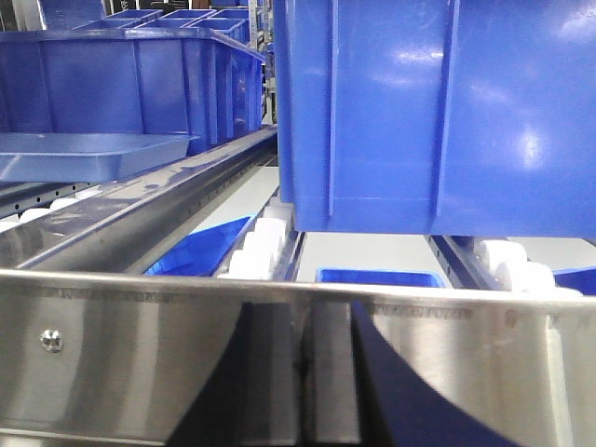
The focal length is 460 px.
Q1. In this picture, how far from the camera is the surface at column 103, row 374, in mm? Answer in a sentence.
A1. The surface at column 103, row 374 sits 181 mm from the camera.

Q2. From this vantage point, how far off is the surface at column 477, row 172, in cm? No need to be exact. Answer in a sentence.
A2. Relative to the camera, the surface at column 477, row 172 sits at a depth of 29 cm.

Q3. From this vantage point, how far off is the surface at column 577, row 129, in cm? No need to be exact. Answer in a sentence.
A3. Measured from the camera, the surface at column 577, row 129 is 28 cm away.

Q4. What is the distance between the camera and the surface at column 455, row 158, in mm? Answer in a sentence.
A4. The depth of the surface at column 455, row 158 is 288 mm.

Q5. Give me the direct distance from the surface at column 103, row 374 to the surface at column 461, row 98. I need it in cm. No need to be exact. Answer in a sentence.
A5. Taking depth into account, the surface at column 103, row 374 and the surface at column 461, row 98 are 24 cm apart.

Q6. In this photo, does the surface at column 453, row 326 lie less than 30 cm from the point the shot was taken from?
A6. yes

